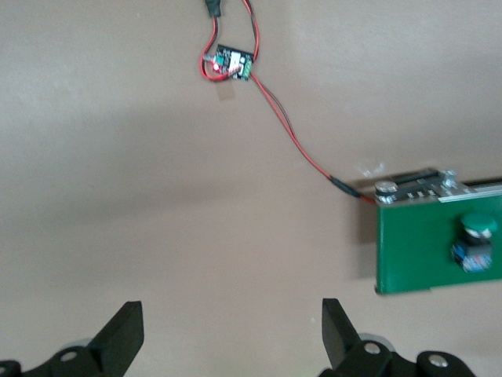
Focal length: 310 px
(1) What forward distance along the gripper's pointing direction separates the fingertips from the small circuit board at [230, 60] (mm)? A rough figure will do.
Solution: 255 mm
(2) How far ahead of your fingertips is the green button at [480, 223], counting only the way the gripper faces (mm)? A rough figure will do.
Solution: 255 mm
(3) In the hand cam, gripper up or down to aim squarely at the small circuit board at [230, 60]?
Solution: up
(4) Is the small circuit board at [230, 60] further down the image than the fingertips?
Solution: no
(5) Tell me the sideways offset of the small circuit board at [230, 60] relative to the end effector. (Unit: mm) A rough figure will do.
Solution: 20 mm left
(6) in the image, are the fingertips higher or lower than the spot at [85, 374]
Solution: higher
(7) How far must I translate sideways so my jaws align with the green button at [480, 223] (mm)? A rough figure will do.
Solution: 325 mm right
